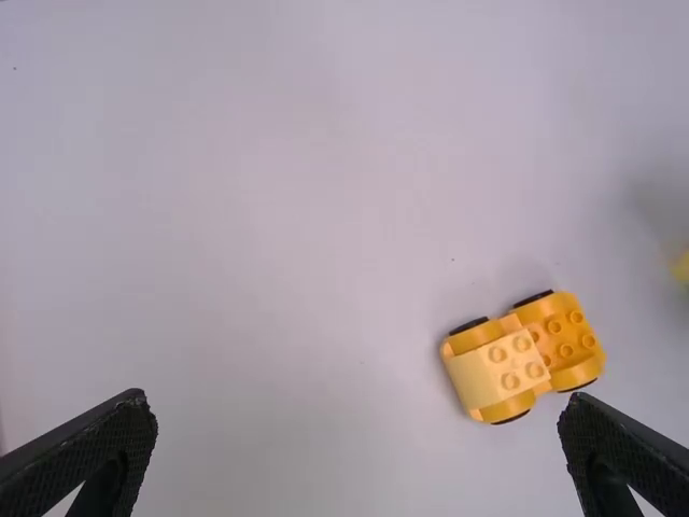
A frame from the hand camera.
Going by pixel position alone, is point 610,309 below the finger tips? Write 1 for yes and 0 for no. 0
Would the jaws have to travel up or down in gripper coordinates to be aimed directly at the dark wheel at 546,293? down
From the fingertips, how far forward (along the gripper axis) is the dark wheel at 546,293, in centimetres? 16.6 centimetres
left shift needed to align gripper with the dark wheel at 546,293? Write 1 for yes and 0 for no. 0
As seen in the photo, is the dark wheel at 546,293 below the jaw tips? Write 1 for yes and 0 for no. 0
